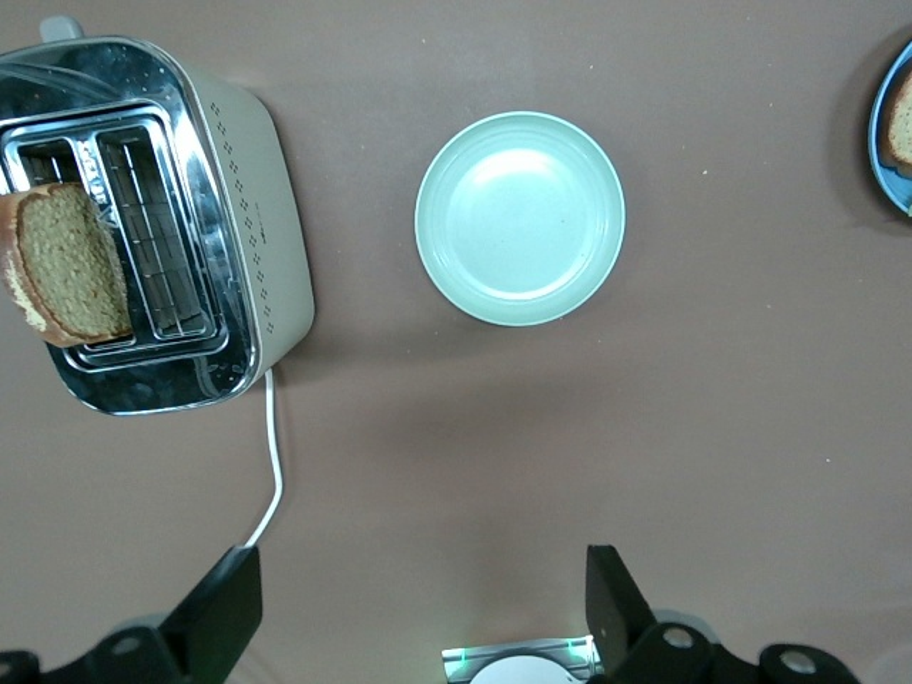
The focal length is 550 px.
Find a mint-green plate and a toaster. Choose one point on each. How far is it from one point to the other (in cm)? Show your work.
Mint-green plate: pixel (520, 198), depth ≈ 53.3 cm
Toaster: pixel (173, 148), depth ≈ 35.5 cm
Gap in the image plane ≈ 24.5 cm
Depth gap = 53.3 - 35.5 = 17.8 cm
Straight-line distance = √(gap in the image plane² + depth gap²) = √(24.5² + 17.8²) = 30.3 cm
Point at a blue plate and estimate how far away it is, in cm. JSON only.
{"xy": [885, 174], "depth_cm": 53.1}
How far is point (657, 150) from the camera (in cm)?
52.8
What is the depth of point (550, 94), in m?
0.52
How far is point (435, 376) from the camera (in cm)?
58.7
